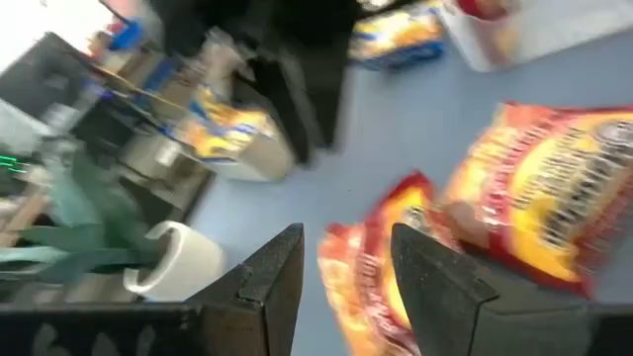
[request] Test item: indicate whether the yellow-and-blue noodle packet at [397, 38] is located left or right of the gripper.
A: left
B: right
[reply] B: right
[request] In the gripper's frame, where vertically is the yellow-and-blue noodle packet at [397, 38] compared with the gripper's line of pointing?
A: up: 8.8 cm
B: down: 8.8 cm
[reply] A: up: 8.8 cm
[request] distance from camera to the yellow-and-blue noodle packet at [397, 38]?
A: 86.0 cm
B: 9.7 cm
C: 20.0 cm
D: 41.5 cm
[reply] D: 41.5 cm
